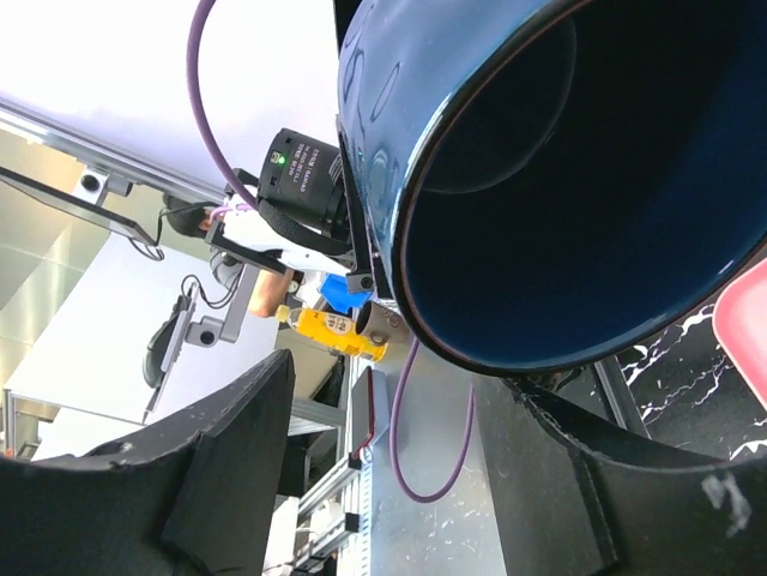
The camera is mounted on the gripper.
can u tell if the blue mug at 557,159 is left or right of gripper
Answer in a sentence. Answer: The lateral correction needed for the blue mug at 557,159 is to the right.
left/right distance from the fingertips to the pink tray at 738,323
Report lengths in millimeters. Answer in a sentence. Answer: Lining my fingers up with the pink tray at 738,323 takes a sideways move of 260 mm right.
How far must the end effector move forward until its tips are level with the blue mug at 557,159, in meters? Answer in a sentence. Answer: Looking down the gripper's axis, the fingertips are behind the blue mug at 557,159 by 0.042 m.
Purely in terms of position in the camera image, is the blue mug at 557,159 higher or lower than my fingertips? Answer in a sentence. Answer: The blue mug at 557,159 is higher in the camera image.
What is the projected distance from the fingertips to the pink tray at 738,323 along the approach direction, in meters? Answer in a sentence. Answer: Moving straight along its axis, the tool tip reaches the level of the pink tray at 738,323 after 0.121 m.
